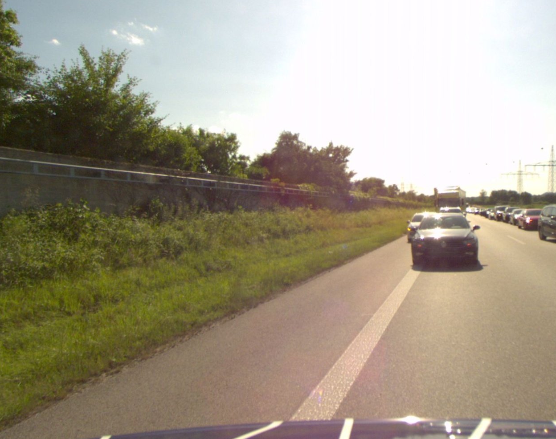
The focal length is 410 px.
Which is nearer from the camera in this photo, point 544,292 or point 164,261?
point 544,292

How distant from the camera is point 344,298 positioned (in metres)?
7.90

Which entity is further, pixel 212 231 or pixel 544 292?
pixel 212 231

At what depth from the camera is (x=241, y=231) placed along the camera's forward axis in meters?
14.9

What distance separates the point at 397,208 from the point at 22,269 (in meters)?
54.6

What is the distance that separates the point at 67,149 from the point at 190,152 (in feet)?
15.1

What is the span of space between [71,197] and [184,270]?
10.0 ft

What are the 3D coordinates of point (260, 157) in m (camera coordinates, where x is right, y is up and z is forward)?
(-0.88, 4.20, 28.24)

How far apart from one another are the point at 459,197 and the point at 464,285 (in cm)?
3333

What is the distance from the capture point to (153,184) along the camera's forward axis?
508 inches

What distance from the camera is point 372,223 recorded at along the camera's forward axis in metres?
32.4

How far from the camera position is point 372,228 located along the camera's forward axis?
101 ft

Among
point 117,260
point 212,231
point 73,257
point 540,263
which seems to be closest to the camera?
point 73,257

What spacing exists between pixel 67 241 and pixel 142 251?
1705mm

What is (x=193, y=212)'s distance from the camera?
1430 cm

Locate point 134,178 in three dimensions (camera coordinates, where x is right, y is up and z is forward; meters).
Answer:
(-3.68, 1.10, 11.75)

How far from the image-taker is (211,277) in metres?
10.8

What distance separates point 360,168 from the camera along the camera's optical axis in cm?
3392

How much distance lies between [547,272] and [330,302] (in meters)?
5.85

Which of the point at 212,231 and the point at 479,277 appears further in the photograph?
the point at 212,231

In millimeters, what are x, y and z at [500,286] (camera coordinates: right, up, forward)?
(4713, -1415, 7850)

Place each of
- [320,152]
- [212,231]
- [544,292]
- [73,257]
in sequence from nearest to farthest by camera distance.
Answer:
[544,292] < [73,257] < [212,231] < [320,152]

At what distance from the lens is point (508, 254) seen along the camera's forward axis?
13.1 meters
